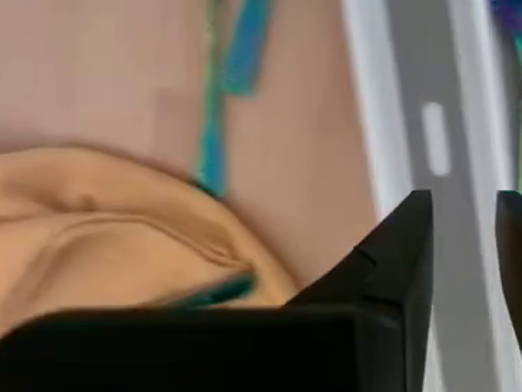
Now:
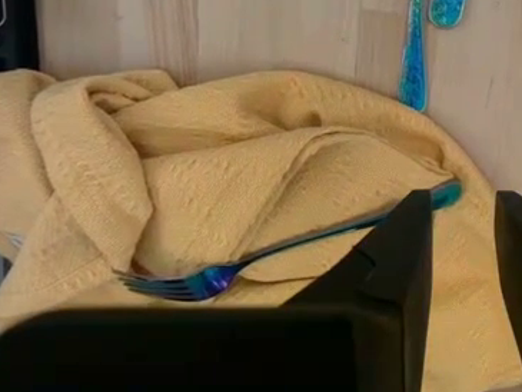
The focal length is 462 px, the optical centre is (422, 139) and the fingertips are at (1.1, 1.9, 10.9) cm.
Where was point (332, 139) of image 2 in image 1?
[94, 227]
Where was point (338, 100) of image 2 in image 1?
[119, 184]
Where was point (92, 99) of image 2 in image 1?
out of view
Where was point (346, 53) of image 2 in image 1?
[142, 132]
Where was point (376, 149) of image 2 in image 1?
[151, 238]
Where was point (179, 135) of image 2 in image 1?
out of view
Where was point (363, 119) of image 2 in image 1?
[146, 204]
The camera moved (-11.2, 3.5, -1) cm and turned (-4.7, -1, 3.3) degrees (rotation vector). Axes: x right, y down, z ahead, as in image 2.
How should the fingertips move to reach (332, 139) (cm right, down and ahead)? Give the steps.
Same point in image 1: (94, 227)
Lens distortion: small
Without the rotation = (94, 227) rotated by (4.7, 1, -3.3) degrees = (115, 205)
Parallax in x = 115 − 332 = -217 px
Pixels from centre = 115 − 422 = -307 px
Depth = (focal length × move right − pixels from centre × move ahead) ÷ parallax = (462 × (-11.2) − (-307) × (-1)) ÷ (-217) = (-5174.4 − 307) ÷ (-217) = -5481.4 ÷ (-217) = 25.3 cm
Right of the camera = (x − centre x) × depth ÷ focal length = (332 − 422) × 25.3 ÷ 462 = -4.9 cm
Down from the camera = (y − centre y) × depth ÷ focal length = (139 − 139) × 25.3 ÷ 462 = 0.0 cm
From the fingertips = (right, down, depth) − fingertips = (-4.9, 0.0, 25.3) − (1.1, 1.9, 10.9) = (-6.0, -1.9, 14.4) cm
Between the fingers? no
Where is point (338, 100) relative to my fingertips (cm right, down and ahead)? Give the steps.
Same point in image 1: (119, 184)
Lens distortion: small
Without the rotation = (119, 184) rotated by (4.7, 1, -3.3) degrees = (134, 163)
Parallax in x = 134 − 338 = -204 px
Pixels from centre = 134 − 422 = -288 px
Depth = (focal length × move right − pixels from centre × move ahead) ÷ parallax = (462 × (-11.2) − (-288) × (-1)) ÷ (-204) = (-5174.4 − 288) ÷ (-204) = -5462.4 ÷ (-204) = 26.8 cm
Right of the camera = (x − centre x) × depth ÷ focal length = (338 − 422) × 26.8 ÷ 462 = -4.9 cm
Down from the camera = (y − centre y) × depth ÷ focal length = (100 − 139) × 26.8 ÷ 462 = -2.3 cm
From the fingertips = (right, down, depth) − fingertips = (-4.9, -2.3, 26.8) − (1.1, 1.9, 10.9) = (-6.0, -4.2, 15.9) cm
Between the fingers? no
